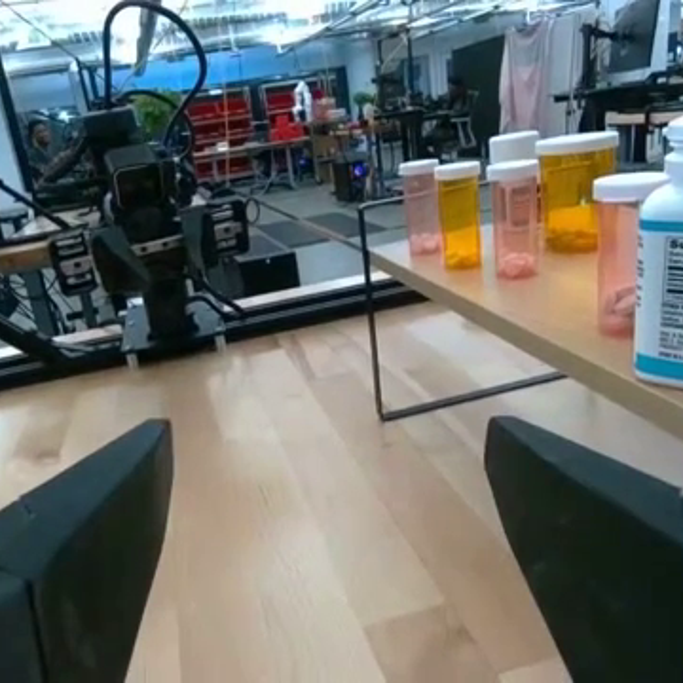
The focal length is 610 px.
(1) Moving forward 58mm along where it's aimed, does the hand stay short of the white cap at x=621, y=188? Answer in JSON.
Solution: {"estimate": true}
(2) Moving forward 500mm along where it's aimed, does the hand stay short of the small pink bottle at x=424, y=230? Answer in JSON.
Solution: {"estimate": false}
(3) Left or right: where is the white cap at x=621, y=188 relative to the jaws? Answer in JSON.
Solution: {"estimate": "right"}
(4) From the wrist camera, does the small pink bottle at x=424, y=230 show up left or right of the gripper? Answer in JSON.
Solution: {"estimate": "right"}
